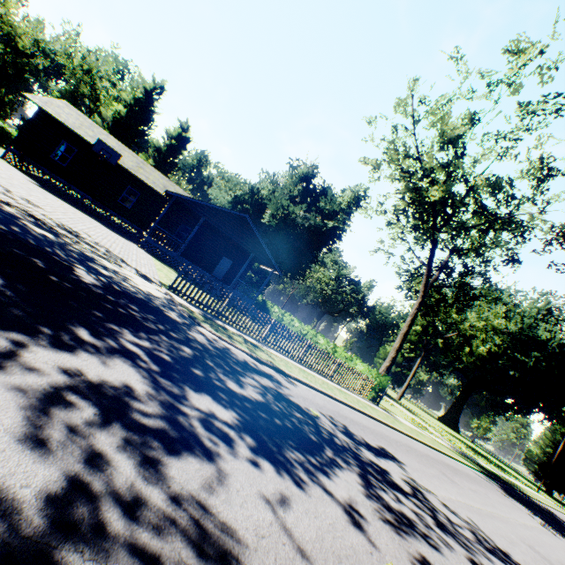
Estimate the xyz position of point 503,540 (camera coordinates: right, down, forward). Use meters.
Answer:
(5.57, 6.51, 7.12)

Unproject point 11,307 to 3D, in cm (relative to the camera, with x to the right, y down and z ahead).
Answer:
(-340, 31, 354)

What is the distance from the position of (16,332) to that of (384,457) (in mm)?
8385

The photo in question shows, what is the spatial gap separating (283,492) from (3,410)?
2.94m

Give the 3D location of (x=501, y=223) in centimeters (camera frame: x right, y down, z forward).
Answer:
(1341, -359, 1727)

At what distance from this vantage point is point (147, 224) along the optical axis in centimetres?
2459

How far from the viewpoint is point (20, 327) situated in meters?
3.29

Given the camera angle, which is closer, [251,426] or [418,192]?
[251,426]

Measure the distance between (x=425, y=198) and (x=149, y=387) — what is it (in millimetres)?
21838

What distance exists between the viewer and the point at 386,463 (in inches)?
283

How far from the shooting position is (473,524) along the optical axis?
6.84 meters

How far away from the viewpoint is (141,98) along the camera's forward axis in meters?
48.6

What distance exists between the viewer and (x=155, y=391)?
3.77m

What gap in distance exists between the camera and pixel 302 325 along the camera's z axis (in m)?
25.8

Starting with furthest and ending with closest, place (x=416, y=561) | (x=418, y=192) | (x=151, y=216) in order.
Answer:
(x=151, y=216) > (x=418, y=192) > (x=416, y=561)

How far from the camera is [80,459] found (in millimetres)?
2205

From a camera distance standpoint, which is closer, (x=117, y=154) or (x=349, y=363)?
(x=349, y=363)

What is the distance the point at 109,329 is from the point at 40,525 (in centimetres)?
337

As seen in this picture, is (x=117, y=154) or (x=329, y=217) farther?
(x=329, y=217)

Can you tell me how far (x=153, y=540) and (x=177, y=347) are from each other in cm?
410

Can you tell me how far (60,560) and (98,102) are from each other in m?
87.9

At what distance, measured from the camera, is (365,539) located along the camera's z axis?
3.54 meters

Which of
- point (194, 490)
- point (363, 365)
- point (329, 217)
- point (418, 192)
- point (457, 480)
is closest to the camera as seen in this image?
point (194, 490)
